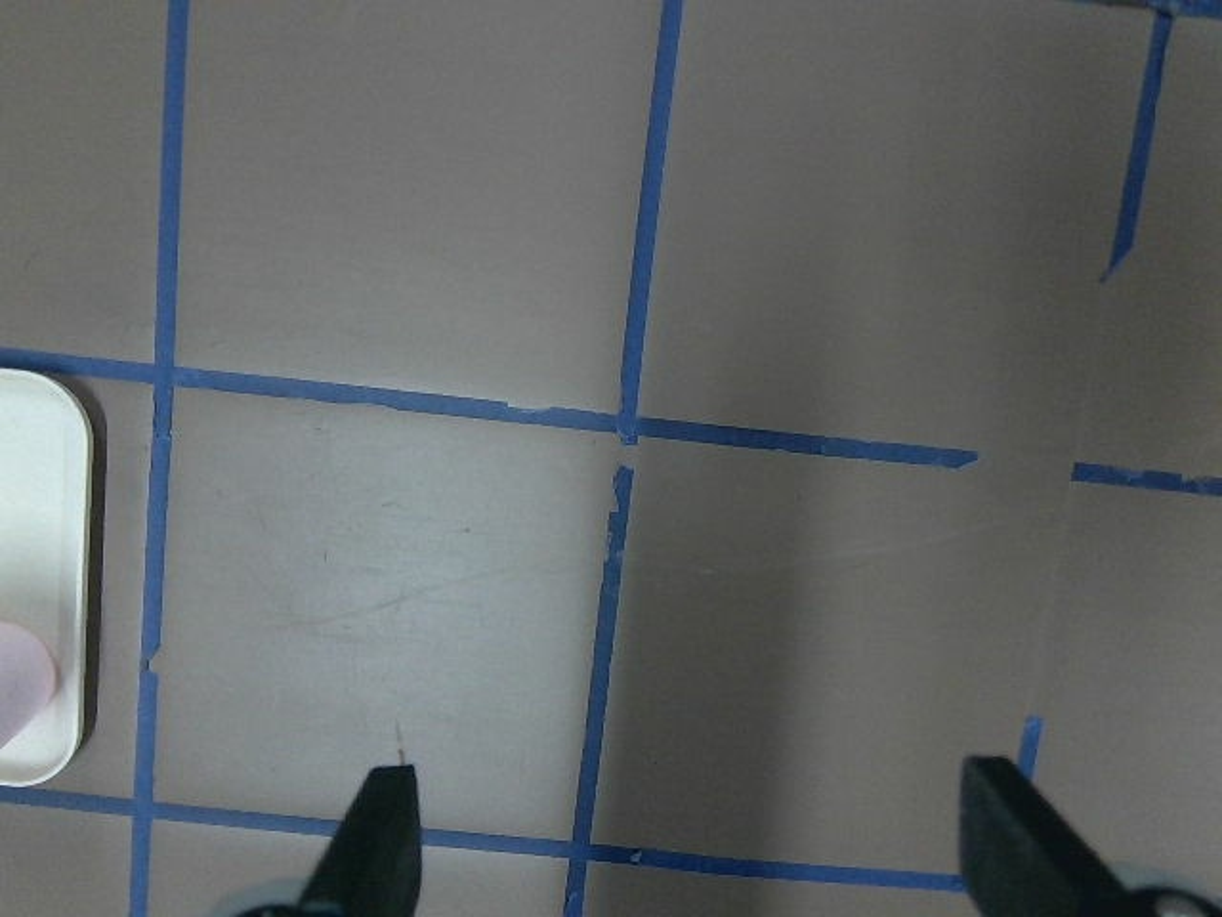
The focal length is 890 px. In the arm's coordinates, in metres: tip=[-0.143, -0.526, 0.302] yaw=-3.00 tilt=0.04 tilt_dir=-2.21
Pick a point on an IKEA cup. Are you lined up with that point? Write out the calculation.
IKEA cup: at (27, 669)
Where the gripper would land: (629, 519)
Offset right in the image ≈ -0.311 m
Offset up in the image ≈ -0.067 m
Image right, in the arm's axes = (cos(yaw), sin(yaw)) = (cos(-3.00), sin(-3.00)) = (-0.990, -0.141)
Image up, in the arm's axes = (-sin(yaw), cos(yaw)) = (0.141, -0.990)
Move = offset right × image right + offset up × image up = -0.311 × (-0.990, -0.141) + (-0.067) × (0.141, -0.990) = (0.298, 0.110) m
New position = tip + move = (-0.143, -0.526) + (0.298, 0.110) = (0.155, -0.416) m
Length of the move = √(0.298² + 0.110²) = 0.318 m
Lined up (within 0.02 m)? 0.318 ≥ 0.02, so no
